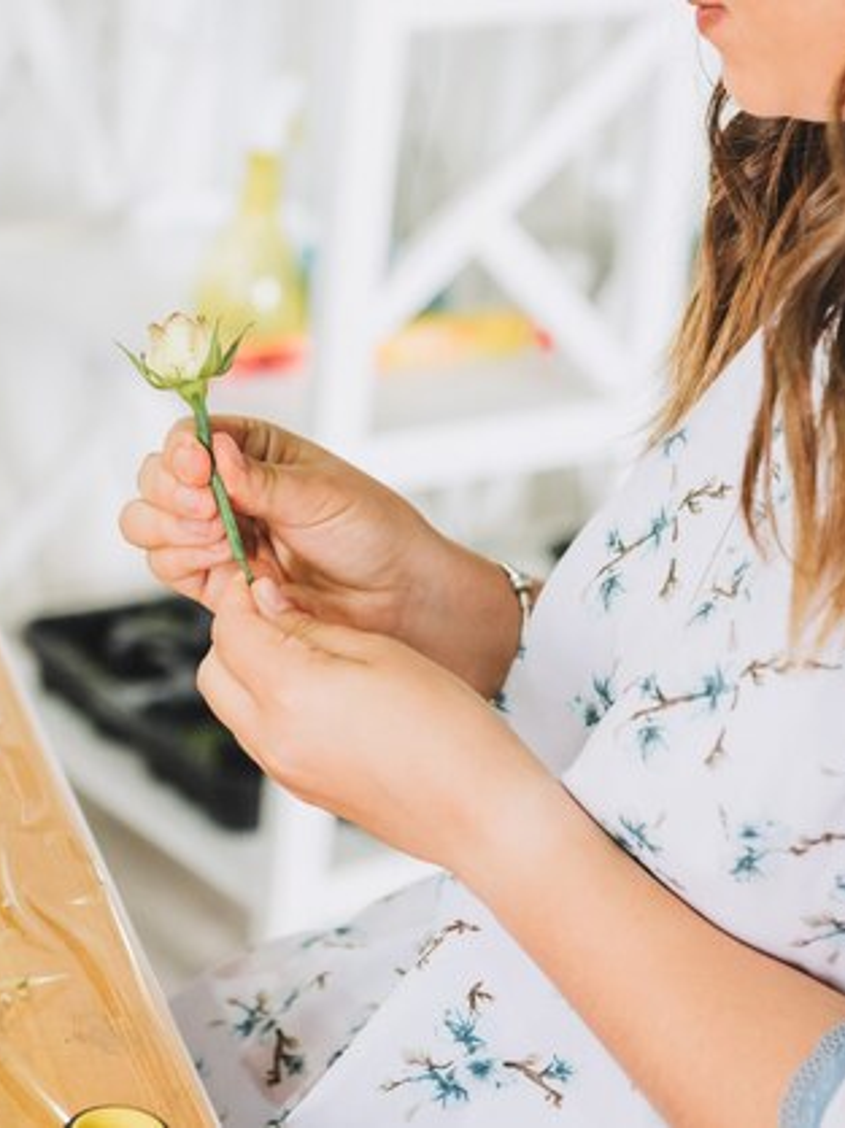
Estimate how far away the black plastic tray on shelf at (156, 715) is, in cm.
243.4
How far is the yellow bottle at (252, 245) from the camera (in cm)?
228.7
